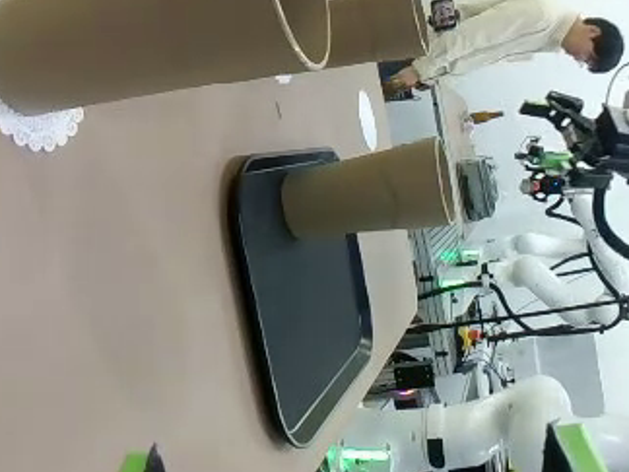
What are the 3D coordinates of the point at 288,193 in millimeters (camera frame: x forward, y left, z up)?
(676, 25, 41)

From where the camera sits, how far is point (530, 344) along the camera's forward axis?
9.051 ft

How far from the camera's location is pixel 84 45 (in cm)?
29.1

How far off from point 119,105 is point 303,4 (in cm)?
15.9

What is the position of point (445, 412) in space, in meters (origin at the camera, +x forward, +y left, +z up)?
(1.127, -0.214, -0.294)

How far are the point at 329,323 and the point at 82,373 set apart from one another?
428 mm

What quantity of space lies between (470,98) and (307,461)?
10.409ft

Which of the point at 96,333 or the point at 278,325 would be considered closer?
the point at 96,333

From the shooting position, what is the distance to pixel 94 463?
35.4 centimetres

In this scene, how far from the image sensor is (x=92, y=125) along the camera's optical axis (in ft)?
1.313

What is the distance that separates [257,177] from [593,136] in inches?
20.92

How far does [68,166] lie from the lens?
374mm

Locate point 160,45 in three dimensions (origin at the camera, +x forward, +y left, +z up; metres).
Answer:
(0.284, 0.066, 0.079)

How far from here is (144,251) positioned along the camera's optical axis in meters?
0.440

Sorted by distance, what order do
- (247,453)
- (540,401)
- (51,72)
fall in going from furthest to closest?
(540,401)
(247,453)
(51,72)

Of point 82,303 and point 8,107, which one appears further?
point 82,303

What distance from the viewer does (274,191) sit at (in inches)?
26.19

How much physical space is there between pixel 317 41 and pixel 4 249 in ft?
0.586

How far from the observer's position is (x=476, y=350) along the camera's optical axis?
289.3cm

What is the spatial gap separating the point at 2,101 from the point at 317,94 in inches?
22.45

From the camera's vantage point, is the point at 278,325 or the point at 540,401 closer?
the point at 278,325

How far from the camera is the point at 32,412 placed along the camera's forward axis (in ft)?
1.039

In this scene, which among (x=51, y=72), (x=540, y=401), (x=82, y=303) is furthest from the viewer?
(x=540, y=401)
